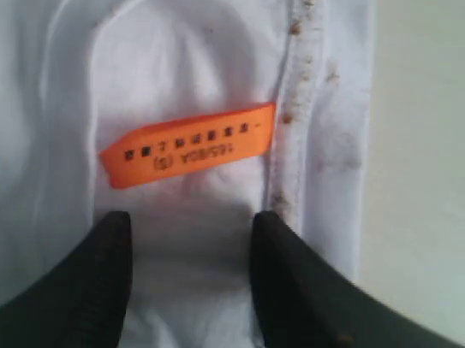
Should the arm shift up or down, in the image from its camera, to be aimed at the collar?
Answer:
Up
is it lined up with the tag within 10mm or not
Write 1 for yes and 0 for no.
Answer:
0
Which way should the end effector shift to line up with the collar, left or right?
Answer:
Right
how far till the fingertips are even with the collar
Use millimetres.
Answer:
17mm
